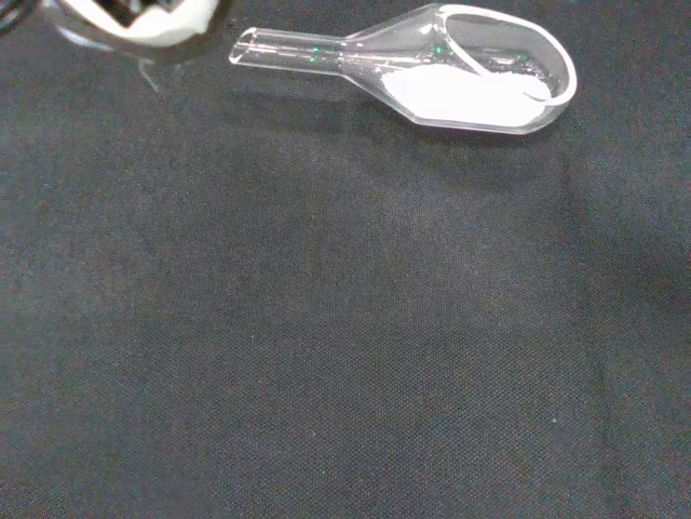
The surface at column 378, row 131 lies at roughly 21.1 cm from the camera.
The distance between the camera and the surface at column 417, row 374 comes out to 17.4 cm.
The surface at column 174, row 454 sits 16.2 cm from the camera.
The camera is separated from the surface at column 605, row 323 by 18.4 cm.
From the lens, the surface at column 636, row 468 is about 16.6 cm away.
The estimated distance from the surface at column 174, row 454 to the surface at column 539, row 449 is 9.0 cm.
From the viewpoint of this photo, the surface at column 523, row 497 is 16.1 cm away.
